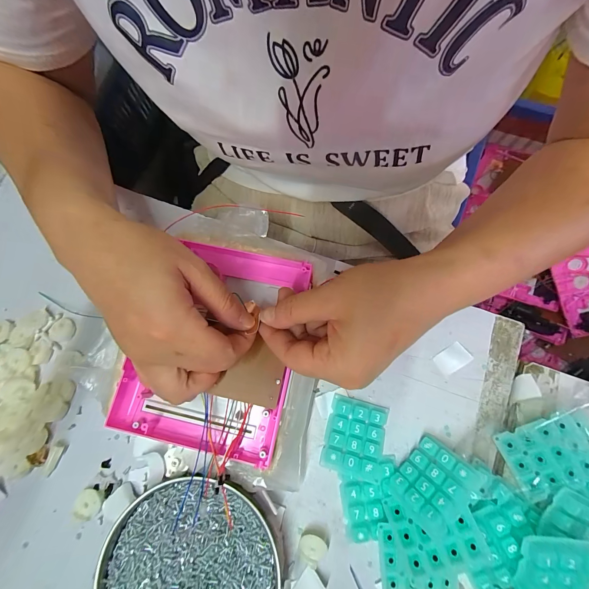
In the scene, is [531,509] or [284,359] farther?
[531,509]

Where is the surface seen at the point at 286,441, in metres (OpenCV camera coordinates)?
(-0.007, 0.116, 0.231)

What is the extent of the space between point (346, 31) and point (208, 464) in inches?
11.92

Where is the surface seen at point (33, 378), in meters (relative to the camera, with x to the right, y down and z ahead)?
(-0.249, 0.080, 0.281)

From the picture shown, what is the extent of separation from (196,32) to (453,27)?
13.5 cm

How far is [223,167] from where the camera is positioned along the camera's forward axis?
368mm

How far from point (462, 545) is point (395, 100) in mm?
296

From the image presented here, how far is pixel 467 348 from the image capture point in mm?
270

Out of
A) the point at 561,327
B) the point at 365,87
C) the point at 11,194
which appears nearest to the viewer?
the point at 365,87

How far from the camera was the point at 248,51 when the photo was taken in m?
0.17

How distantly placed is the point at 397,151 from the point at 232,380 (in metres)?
0.21

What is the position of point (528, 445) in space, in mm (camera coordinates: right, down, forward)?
(184, 119, 231)

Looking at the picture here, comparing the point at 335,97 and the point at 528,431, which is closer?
the point at 335,97

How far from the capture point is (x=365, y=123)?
0.18 m

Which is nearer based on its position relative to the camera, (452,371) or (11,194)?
(452,371)

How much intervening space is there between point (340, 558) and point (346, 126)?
0.32 meters

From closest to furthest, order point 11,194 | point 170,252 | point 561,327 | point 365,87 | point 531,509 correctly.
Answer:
point 365,87 < point 170,252 < point 531,509 < point 11,194 < point 561,327

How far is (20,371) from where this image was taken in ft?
0.91

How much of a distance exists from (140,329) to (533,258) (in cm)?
24.7

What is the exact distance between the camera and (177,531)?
23.2 centimetres

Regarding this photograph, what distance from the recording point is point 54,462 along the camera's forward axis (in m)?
0.26

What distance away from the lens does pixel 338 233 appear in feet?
1.16

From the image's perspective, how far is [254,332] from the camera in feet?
0.70
